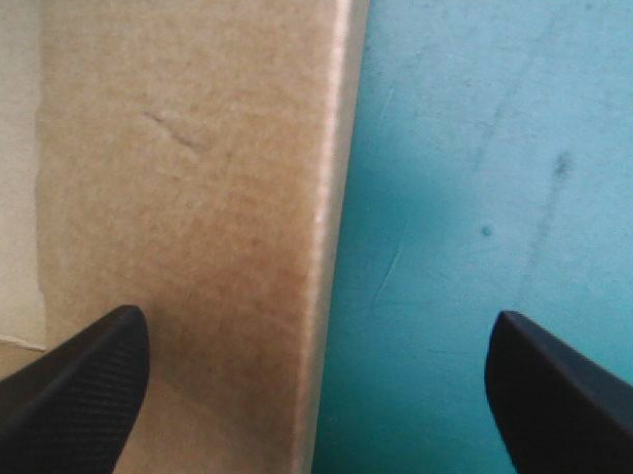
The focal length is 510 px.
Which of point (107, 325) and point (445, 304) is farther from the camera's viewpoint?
point (445, 304)

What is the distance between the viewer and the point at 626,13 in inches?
7.20

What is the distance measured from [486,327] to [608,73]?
108mm

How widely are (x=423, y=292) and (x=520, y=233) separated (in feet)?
0.15

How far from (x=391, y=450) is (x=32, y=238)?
0.586ft

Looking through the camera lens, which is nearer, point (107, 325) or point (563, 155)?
point (107, 325)

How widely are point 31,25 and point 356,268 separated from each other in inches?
6.26

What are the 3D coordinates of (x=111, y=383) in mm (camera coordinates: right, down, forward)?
(-41, 29, 103)

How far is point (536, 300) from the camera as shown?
0.21m

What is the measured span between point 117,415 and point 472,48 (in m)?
0.17

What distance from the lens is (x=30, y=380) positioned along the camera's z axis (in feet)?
0.28

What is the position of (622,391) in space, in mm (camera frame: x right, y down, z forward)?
(51, 26, 87)

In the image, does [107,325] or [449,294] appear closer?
[107,325]

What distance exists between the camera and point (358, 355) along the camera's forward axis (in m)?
0.22

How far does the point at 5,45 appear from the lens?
0.643ft

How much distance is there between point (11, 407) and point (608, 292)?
8.12 inches

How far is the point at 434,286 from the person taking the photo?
0.693ft

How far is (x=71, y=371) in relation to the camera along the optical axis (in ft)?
0.29

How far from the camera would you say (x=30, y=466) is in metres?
0.08

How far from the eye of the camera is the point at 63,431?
8.6cm

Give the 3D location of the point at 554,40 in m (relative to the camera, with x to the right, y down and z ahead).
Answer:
(0.088, -0.073, 0.187)
